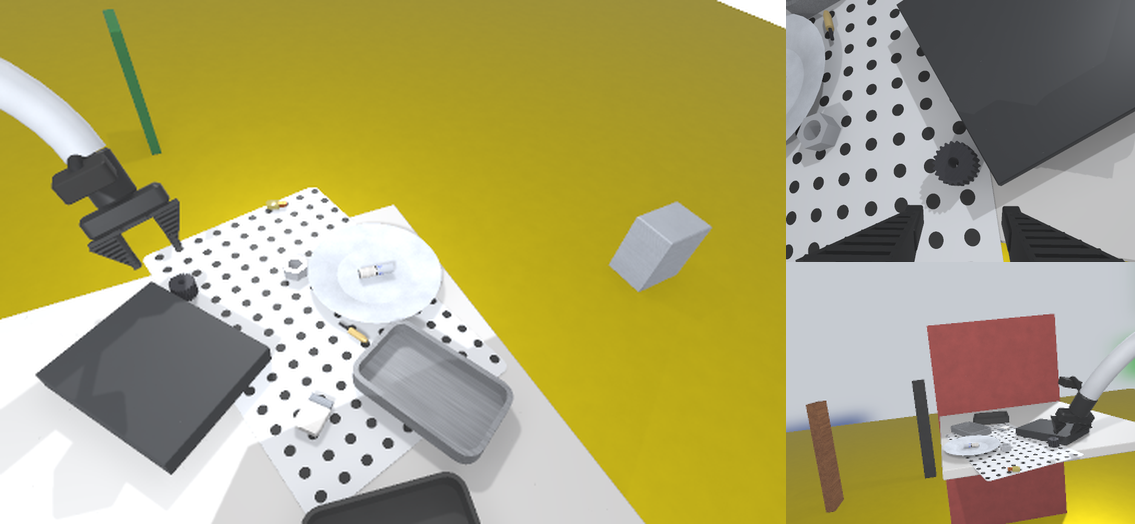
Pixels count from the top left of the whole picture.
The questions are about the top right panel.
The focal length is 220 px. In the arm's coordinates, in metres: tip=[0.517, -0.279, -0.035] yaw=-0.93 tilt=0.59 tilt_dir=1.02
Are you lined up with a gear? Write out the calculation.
Gear: at (950, 161)
Spot straight below the gripper: (977, 208)
Offset right in the image ~ -0.017 m
Offset up in the image ~ 0.035 m
Image right, in the arm's axes = (cos(yaw), sin(yaw)) = (cos(-0.93), sin(-0.93)) = (0.598, -0.802)
Image up, in the arm's axes = (-sin(yaw), cos(yaw)) = (0.802, 0.598)
Move = offset right * image right + offset up * image up = -0.017 * (0.598, -0.802) + 0.035 * (0.802, 0.598) = (0.018, 0.035) m
Goal = tip + move = (0.517, -0.279) + (0.018, 0.035) = (0.535, -0.244) m
Distance to move = sqrt(0.018**2 + 0.035**2) = 0.039 m
Lined up (within 0.02 m)? 0.039 >= 0.02, so no
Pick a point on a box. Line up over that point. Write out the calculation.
Box: at (1029, 71)
Spot straight below the gripper: (977, 208)
Offset right in the image ~ 0.044 m
Offset up in the image ~ 0.098 m
Image right, in the arm's axes = (cos(yaw), sin(yaw)) = (cos(-0.93), sin(-0.93)) = (0.598, -0.802)
Image up, in the arm's axes = (-sin(yaw), cos(yaw)) = (0.802, 0.598)
Move = offset right * image right + offset up * image up = 0.044 * (0.598, -0.802) + 0.098 * (0.802, 0.598) = (0.105, 0.023) m
Goal = tip + move = (0.517, -0.279) + (0.105, 0.023) = (0.622, -0.256) m
Distance to move = sqrt(0.105**2 + 0.023**2) = 0.107 m
Lined up already (within 0.02 m)? 0.107 >= 0.02, so no
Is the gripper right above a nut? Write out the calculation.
Nut: at (814, 129)
Spot straight below the gripper: (977, 208)
Offset right in the image ~ -0.168 m
Offset up in the image ~ 0.073 m
Image right, in the arm's axes = (cos(yaw), sin(yaw)) = (cos(-0.93), sin(-0.93)) = (0.598, -0.802)
Image up, in the arm's axes = (-sin(yaw), cos(yaw)) = (0.802, 0.598)
Move = offset right * image right + offset up * image up = -0.168 * (0.598, -0.802) + 0.073 * (0.802, 0.598) = (-0.042, 0.178) m
Goal = tip + move = (0.517, -0.279) + (-0.042, 0.178) = (0.475, -0.101) m
Distance to move = sqrt((-0.042)**2 + 0.178**2) = 0.183 m
Lined up (within 0.02 m)? 0.183 >= 0.02, so no
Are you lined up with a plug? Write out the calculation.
Plug: at (828, 23)
Spot straight below the gripper: (977, 208)
Offset right in the image ~ -0.173 m
Offset up in the image ~ 0.201 m
Image right, in the arm's axes = (cos(yaw), sin(yaw)) = (cos(-0.93), sin(-0.93)) = (0.598, -0.802)
Image up, in the arm's axes = (-sin(yaw), cos(yaw)) = (0.802, 0.598)
Move = offset right * image right + offset up * image up = -0.173 * (0.598, -0.802) + 0.201 * (0.802, 0.598) = (0.058, 0.259) m
Goal = tip + move = (0.517, -0.279) + (0.058, 0.259) = (0.575, -0.020) m
Distance to move = sqrt(0.058**2 + 0.259**2) = 0.265 m
Lined up (within 0.02 m)? 0.265 >= 0.02, so no
